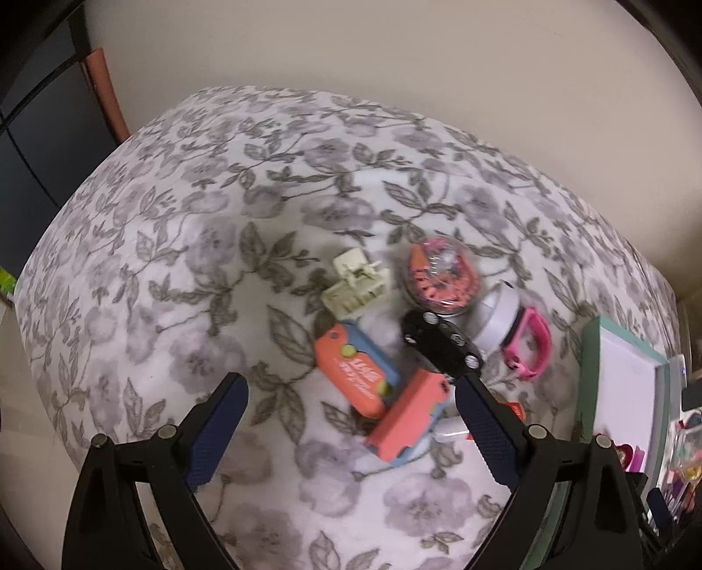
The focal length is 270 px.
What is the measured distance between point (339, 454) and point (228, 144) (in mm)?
415

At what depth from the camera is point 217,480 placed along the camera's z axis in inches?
5.81

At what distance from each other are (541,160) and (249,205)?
45.6cm

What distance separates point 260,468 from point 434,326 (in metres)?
0.166

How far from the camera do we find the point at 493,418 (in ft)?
0.240

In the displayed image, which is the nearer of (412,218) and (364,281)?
(364,281)

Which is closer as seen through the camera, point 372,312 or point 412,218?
point 372,312

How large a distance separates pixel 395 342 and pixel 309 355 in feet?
0.223

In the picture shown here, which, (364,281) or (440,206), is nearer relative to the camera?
(364,281)

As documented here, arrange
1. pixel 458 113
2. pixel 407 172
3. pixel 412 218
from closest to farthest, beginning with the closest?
pixel 412 218, pixel 407 172, pixel 458 113

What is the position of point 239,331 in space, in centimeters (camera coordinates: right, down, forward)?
(-9.2, 3.8, 20.7)

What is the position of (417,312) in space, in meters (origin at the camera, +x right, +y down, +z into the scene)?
(0.048, 0.019, 0.189)

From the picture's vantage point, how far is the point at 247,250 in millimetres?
243

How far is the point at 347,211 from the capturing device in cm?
27.1

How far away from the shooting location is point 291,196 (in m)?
0.280

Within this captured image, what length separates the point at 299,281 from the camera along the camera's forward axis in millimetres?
231

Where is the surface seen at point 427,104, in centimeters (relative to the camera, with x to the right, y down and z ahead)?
(13.0, -31.3, 37.8)

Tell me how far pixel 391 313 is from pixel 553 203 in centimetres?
31.7

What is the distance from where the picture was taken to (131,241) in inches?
9.84

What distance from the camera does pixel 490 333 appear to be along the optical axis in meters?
0.179

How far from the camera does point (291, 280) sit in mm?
231

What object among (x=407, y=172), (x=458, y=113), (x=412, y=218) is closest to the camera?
(x=412, y=218)

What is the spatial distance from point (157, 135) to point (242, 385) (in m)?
0.559
